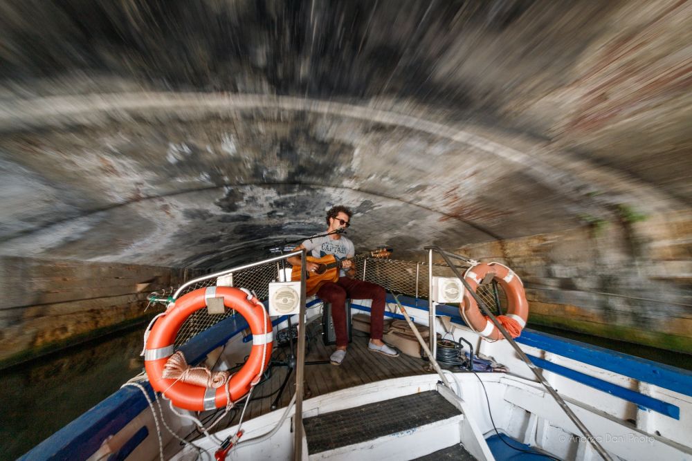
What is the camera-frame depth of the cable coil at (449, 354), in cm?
223.2
